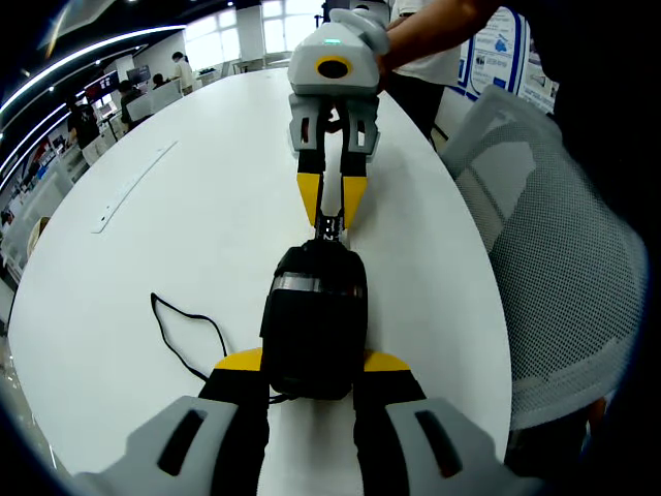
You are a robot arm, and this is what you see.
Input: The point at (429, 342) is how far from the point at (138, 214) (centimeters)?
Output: about 39.6 cm
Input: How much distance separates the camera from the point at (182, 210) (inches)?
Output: about 9.5 in
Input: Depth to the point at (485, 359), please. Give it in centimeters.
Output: about 13.6 cm
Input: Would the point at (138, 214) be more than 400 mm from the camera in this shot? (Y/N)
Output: N
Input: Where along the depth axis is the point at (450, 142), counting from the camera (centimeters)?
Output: about 30.8 cm
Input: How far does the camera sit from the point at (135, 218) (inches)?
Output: about 9.3 in
